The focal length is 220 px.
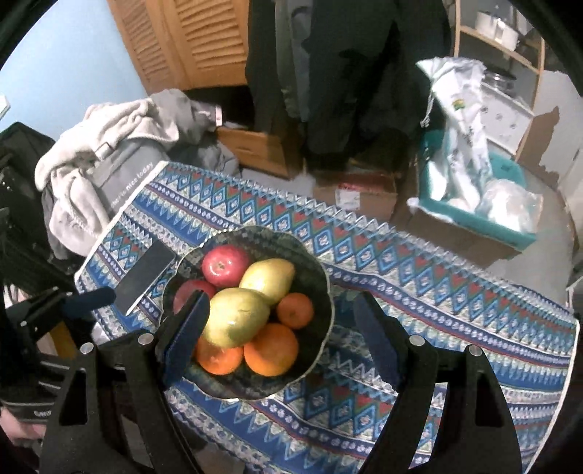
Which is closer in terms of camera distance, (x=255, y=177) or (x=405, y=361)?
(x=405, y=361)

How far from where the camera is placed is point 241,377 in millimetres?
255

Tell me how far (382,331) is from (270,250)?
245 mm

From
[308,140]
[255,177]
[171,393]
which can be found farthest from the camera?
[255,177]

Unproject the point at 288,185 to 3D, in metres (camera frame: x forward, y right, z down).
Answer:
(0.902, 0.026, -0.207)

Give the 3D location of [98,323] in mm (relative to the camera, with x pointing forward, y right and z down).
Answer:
(296, -350, 167)

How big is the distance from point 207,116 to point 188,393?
851mm

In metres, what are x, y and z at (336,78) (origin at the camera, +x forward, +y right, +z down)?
(0.346, 0.104, -0.302)

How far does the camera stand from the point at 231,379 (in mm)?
255

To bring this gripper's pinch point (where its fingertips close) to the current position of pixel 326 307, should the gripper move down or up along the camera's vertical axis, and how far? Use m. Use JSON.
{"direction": "down", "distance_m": 0.046}

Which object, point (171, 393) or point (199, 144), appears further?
point (199, 144)

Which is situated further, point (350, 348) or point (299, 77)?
point (299, 77)

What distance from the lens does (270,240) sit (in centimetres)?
31.6

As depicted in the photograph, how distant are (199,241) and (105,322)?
9.93 inches

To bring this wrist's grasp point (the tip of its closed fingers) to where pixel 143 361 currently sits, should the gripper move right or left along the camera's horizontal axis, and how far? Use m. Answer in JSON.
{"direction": "left", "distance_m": 0.048}

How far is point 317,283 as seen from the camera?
274 millimetres

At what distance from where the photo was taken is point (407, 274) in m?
0.272

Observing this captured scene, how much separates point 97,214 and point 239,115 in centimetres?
70.6

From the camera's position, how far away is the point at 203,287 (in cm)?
27.8

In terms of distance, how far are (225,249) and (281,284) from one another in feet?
0.301

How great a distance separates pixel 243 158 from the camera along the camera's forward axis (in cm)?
91.2

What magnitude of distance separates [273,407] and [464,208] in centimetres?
51.7

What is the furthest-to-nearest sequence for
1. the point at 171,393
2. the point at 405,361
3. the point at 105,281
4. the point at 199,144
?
the point at 199,144
the point at 105,281
the point at 171,393
the point at 405,361

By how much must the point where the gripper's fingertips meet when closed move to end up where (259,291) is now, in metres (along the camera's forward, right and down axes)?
(0.135, -0.028, 0.031)

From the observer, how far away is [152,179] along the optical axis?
1.561 ft

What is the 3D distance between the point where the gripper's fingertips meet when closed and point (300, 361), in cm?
14.2

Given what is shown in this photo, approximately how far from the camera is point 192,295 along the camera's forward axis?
0.101 meters
